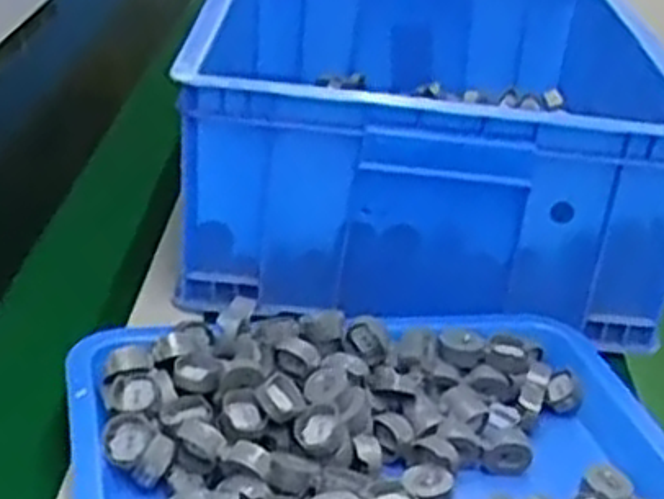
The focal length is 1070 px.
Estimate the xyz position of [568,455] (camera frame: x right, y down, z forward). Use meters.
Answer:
(0.141, 0.123, 0.631)

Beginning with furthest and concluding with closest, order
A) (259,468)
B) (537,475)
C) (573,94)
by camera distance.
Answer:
(573,94)
(537,475)
(259,468)

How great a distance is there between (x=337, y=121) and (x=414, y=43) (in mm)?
417

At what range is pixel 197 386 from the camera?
590 mm

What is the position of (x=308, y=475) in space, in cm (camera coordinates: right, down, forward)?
(-1.2, 11.8, 55.7)

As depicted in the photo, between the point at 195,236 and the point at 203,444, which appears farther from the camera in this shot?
the point at 195,236

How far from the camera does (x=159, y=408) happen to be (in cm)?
58.2

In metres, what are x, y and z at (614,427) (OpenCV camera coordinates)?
(0.169, 0.106, 0.633)

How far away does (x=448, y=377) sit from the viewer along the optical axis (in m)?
0.648

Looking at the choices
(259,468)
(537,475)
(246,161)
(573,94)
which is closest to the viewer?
(259,468)

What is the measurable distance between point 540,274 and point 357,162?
5.66 inches

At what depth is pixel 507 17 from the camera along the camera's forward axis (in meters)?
1.049

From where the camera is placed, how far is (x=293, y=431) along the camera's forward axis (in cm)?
57.8

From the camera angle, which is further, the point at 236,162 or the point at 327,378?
the point at 236,162

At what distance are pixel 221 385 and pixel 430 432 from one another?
0.393 ft

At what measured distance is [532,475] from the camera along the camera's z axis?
0.604 meters

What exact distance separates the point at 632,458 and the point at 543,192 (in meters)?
0.178

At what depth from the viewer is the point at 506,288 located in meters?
0.707

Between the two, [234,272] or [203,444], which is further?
[234,272]

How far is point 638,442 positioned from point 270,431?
21.4 centimetres

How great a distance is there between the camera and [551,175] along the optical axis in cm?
68.1

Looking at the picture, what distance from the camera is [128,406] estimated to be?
577 mm
